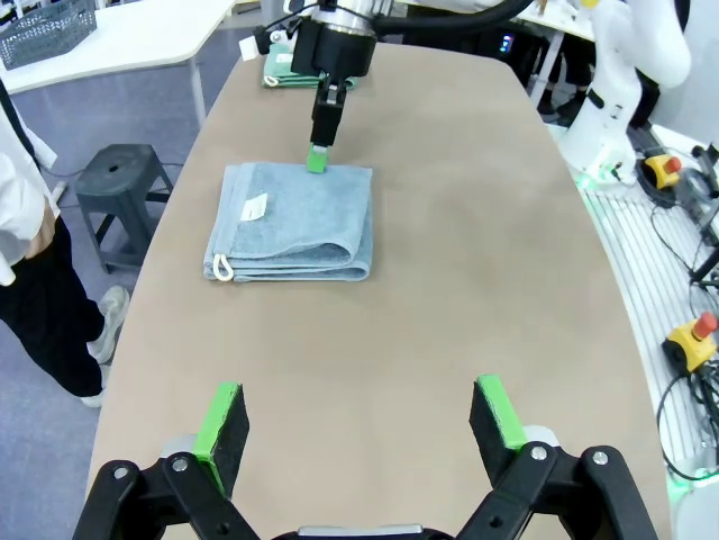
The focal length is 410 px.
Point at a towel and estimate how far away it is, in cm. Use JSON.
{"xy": [290, 224], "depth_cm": 46.3}
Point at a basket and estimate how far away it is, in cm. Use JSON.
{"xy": [51, 30], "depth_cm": 73.5}
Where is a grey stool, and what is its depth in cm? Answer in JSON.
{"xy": [114, 188], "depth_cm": 113.2}
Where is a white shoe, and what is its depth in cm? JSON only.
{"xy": [114, 306], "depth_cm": 123.8}
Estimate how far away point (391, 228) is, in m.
0.49
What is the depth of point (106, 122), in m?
2.04
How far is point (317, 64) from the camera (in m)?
0.41
